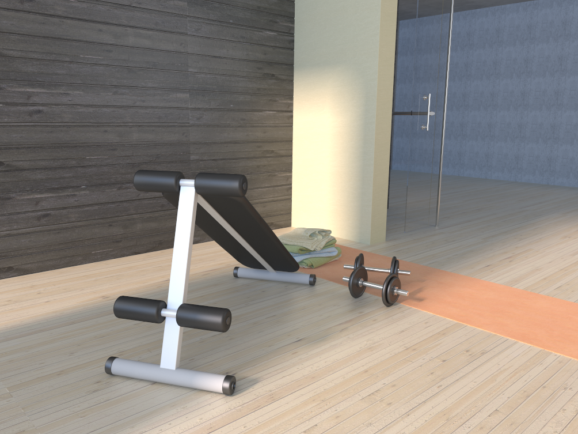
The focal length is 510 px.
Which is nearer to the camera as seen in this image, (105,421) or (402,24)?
(105,421)

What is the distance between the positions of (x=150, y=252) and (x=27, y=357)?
5.36 feet

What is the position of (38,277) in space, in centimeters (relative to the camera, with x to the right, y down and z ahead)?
(-149, 36, 303)

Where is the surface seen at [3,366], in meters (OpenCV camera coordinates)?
(-1.09, 0.57, 1.95)

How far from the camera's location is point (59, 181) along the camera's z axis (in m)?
3.13

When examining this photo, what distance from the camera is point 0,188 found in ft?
9.56

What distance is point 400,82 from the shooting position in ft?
15.7

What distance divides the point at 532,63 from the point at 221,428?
8.05m

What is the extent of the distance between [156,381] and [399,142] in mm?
3631

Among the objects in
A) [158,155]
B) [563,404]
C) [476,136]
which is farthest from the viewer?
[476,136]

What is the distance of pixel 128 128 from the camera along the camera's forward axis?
338 centimetres

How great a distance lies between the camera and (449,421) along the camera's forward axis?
1.64 m

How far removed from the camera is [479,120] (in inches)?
340

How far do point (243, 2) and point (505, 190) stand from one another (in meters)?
4.91

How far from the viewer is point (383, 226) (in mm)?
4029

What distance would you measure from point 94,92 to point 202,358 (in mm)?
1975

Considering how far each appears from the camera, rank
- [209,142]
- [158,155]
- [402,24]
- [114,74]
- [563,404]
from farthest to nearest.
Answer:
[402,24] → [209,142] → [158,155] → [114,74] → [563,404]

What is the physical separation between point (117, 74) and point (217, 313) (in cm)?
216

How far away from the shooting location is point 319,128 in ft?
13.7

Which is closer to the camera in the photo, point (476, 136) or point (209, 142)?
point (209, 142)

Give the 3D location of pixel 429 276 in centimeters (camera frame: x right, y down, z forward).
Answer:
(86, 37, 315)

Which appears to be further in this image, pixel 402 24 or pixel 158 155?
pixel 402 24

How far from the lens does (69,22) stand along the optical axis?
3.04m
